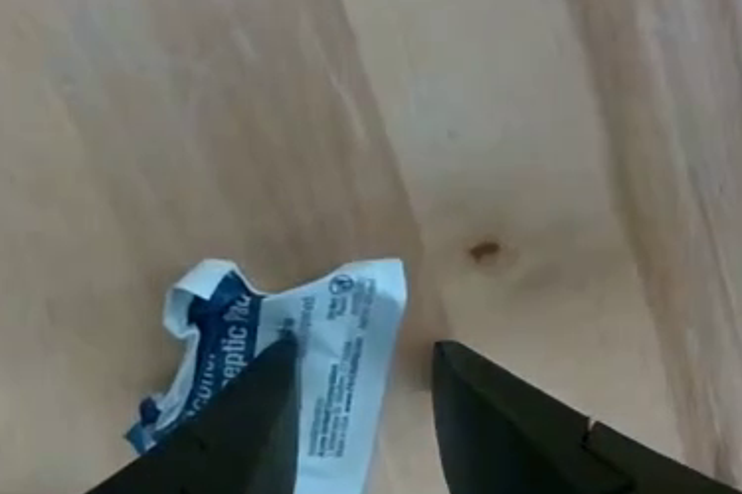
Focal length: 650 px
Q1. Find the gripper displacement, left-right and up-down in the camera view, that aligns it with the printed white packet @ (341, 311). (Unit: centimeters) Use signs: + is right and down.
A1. (-0.7, -1.2)

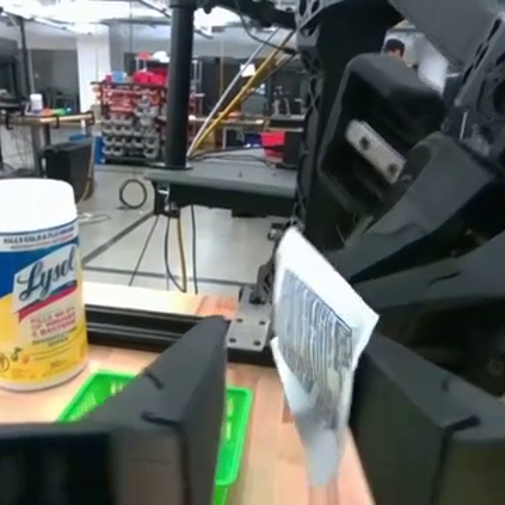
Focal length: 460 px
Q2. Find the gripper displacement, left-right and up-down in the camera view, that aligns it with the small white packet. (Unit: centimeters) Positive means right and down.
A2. (0.8, -0.8)

